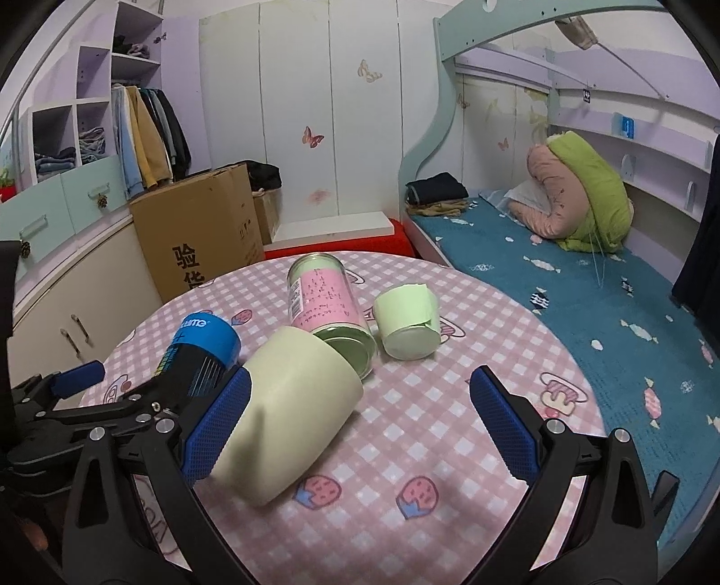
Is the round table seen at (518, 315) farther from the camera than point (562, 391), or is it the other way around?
round table seen at (518, 315)

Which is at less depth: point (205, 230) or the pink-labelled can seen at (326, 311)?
pink-labelled can seen at (326, 311)

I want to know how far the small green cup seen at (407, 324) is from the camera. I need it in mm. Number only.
221

